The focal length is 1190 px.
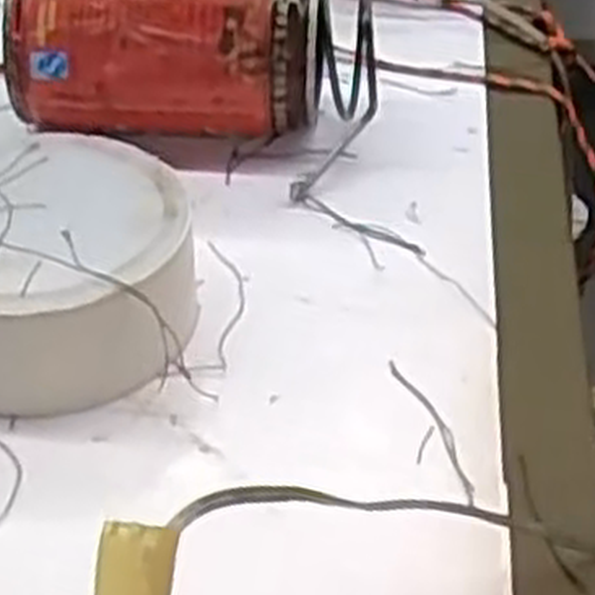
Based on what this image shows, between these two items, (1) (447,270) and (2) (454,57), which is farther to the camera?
(2) (454,57)

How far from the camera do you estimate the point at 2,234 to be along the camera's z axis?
1.118 ft

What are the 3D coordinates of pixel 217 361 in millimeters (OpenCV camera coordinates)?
(-24, 19, 356)

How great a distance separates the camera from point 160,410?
34.0 centimetres

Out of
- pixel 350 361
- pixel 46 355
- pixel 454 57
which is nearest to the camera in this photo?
pixel 46 355

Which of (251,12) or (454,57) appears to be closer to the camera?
(251,12)

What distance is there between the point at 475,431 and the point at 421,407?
0.058ft

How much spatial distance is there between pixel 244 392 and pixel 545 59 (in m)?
0.247

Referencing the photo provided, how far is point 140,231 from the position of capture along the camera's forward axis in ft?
1.134

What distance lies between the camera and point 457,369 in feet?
1.160

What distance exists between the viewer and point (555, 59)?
1.722 ft

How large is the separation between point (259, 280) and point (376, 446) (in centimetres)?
8.1

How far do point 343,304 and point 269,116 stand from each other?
94 mm

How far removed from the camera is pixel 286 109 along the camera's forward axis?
1.430 feet

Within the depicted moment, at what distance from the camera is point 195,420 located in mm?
338

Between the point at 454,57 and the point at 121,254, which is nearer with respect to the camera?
the point at 121,254

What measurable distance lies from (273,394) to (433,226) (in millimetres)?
99

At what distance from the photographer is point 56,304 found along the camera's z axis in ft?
1.054

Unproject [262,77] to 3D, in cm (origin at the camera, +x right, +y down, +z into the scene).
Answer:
(-1.2, -7.8, 42.3)

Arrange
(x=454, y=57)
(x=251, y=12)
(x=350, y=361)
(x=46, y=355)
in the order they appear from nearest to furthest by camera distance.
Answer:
(x=46, y=355), (x=350, y=361), (x=251, y=12), (x=454, y=57)

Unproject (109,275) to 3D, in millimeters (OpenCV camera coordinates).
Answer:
(-52, -6, 327)

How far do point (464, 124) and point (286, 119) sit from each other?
0.074m

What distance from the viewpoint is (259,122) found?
1.441ft
